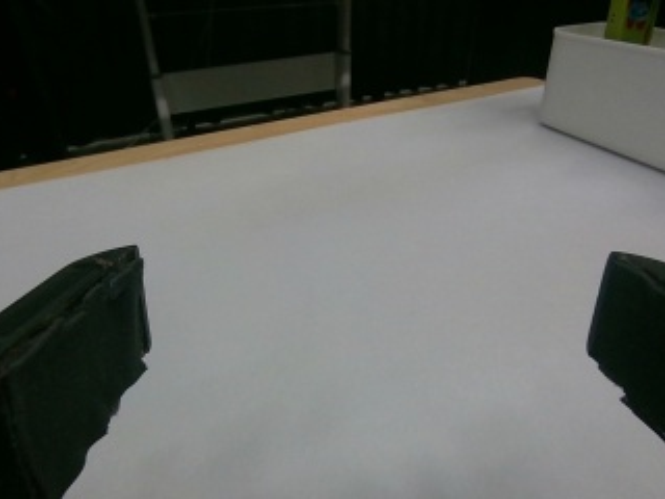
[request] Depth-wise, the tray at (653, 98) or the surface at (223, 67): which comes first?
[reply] tray at (653, 98)
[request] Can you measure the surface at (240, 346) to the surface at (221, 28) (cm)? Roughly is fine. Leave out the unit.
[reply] 189
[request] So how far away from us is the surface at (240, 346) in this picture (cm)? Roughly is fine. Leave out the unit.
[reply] 23
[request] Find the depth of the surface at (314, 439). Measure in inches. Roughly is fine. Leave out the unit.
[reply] 7
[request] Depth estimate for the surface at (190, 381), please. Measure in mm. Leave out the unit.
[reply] 212
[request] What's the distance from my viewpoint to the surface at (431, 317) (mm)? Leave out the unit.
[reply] 249
